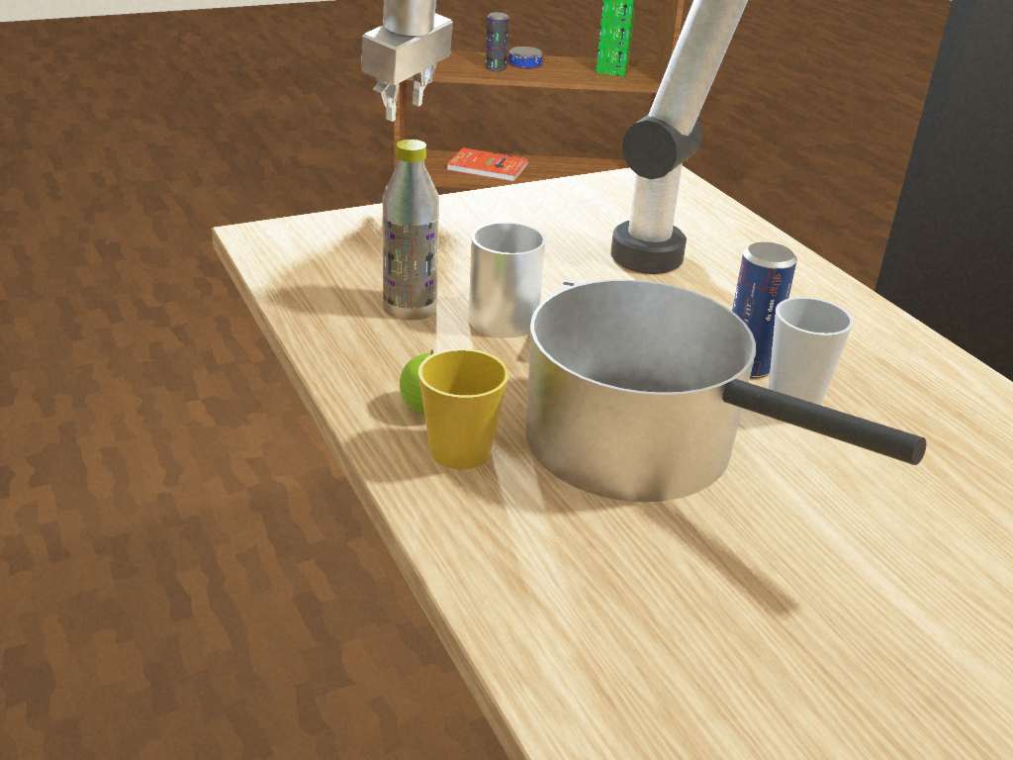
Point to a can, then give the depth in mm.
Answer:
[763,295], 1091 mm

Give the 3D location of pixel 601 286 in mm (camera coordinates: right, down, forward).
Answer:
(92, -90, 1063)

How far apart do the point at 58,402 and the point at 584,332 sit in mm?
1741

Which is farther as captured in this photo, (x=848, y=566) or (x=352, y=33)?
(x=352, y=33)

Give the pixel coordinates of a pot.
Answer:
(658, 427)

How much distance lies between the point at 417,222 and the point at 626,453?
364 mm

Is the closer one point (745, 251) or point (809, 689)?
point (809, 689)

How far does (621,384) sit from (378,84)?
1.785 feet

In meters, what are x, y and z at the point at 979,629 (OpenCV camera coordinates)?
(0.367, 0.193, 0.856)

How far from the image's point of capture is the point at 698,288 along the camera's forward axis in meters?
1.309

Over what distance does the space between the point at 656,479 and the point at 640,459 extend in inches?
1.06

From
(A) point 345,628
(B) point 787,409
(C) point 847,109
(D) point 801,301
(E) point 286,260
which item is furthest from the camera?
(C) point 847,109

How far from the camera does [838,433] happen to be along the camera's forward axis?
0.853 metres

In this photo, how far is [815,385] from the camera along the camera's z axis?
105.9 cm

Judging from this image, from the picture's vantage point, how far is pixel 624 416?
91.6 centimetres

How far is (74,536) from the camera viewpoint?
209.0 centimetres

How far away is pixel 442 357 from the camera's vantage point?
0.994 meters

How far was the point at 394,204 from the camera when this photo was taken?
114.0 cm

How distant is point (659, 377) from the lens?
111.3cm
